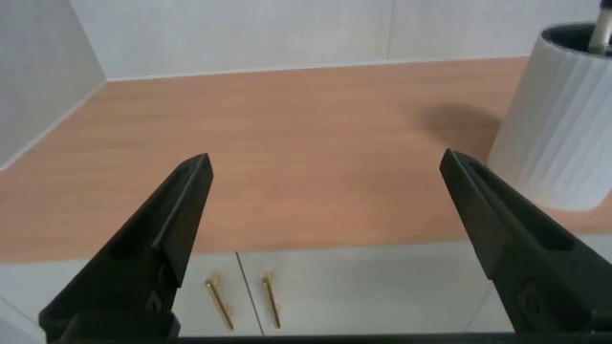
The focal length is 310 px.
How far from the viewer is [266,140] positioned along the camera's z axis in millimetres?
570

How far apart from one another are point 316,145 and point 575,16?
31.01 inches

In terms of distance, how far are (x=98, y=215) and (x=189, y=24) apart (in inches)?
21.39

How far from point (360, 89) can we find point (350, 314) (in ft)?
1.59

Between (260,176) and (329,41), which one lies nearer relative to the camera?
(260,176)

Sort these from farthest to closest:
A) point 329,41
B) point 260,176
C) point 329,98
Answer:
point 329,41, point 329,98, point 260,176

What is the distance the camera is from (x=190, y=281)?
454mm

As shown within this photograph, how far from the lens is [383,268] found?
1.455ft

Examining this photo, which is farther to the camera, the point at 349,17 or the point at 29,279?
the point at 349,17

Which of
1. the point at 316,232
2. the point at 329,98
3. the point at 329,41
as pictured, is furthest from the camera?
the point at 329,41

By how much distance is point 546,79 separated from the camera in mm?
342

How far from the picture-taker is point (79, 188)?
0.49m

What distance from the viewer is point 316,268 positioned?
1.428 ft

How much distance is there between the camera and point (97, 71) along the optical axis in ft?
2.67

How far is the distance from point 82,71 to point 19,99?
19.5cm

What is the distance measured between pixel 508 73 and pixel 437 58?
0.18m

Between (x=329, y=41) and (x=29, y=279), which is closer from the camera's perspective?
(x=29, y=279)

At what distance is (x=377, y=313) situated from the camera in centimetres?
55.8

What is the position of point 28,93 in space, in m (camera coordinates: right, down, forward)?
(-0.555, -0.169, 0.622)

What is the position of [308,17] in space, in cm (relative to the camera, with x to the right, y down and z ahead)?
(1.6, -39.6, 76.7)

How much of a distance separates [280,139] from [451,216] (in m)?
0.31

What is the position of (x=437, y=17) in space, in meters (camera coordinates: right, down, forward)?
(0.343, -0.403, 0.774)

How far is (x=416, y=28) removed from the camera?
0.79 meters
